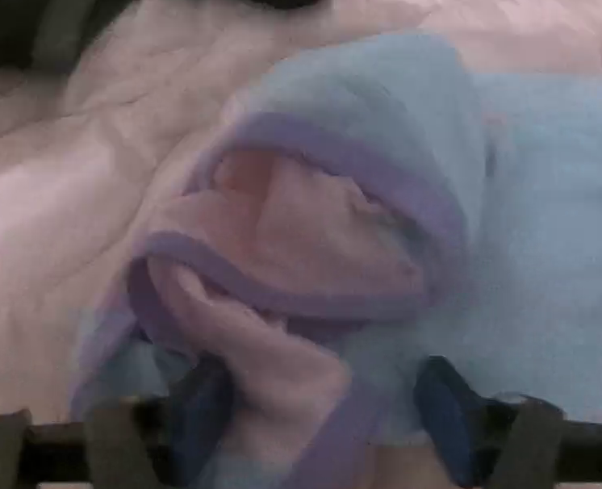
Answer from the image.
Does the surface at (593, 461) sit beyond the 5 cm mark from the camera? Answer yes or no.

yes

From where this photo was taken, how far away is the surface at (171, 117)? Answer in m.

0.239

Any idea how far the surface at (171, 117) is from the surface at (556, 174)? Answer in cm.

15.2

